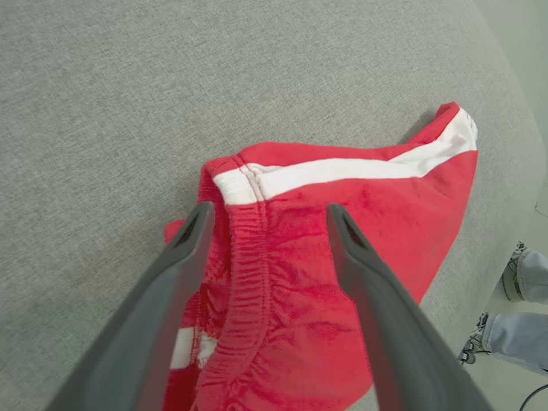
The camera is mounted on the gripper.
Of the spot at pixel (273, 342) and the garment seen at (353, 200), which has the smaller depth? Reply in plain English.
Of the spot at pixel (273, 342) and the garment seen at (353, 200), the shallower in depth is the spot at pixel (273, 342).

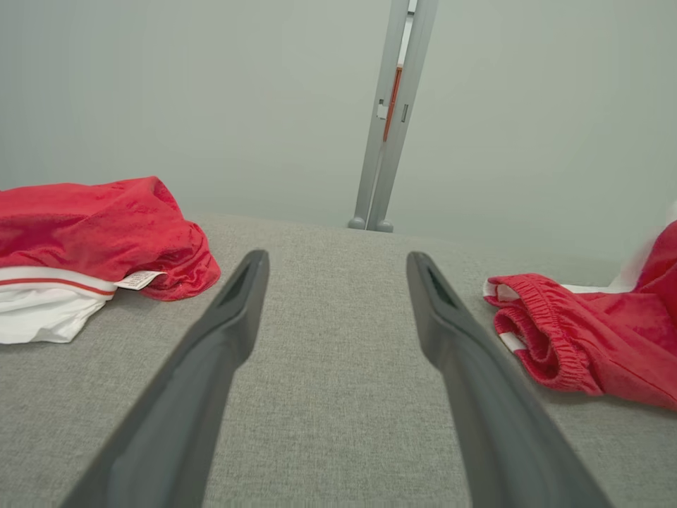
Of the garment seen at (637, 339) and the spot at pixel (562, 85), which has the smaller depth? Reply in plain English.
Of the garment seen at (637, 339) and the spot at pixel (562, 85), the shallower in depth is the garment seen at (637, 339).

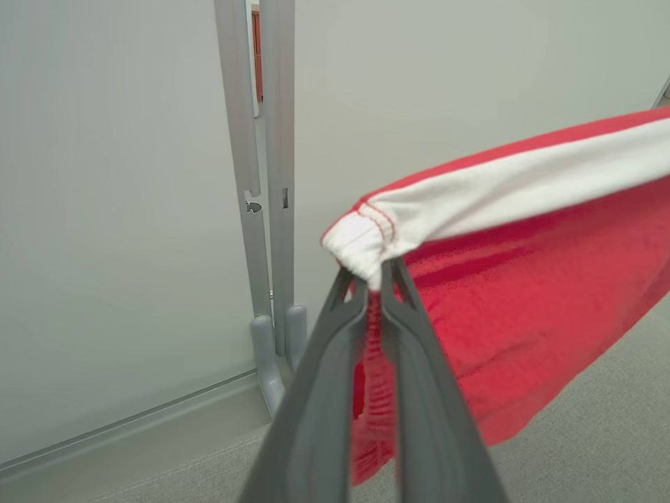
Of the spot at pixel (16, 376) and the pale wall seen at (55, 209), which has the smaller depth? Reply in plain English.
Of the spot at pixel (16, 376) and the pale wall seen at (55, 209), the shallower in depth is the pale wall seen at (55, 209).

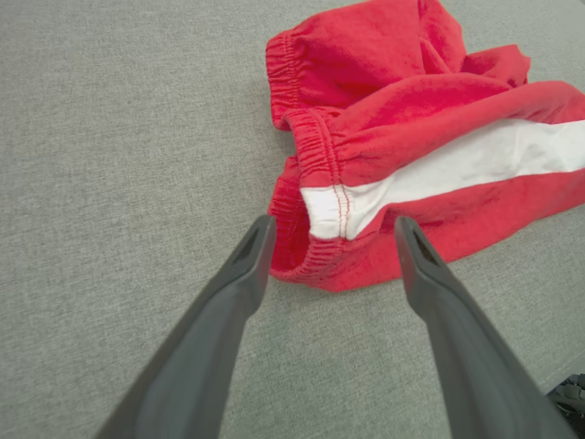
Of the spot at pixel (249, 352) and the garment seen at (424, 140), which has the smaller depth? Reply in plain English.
Of the spot at pixel (249, 352) and the garment seen at (424, 140), the shallower in depth is the garment seen at (424, 140).

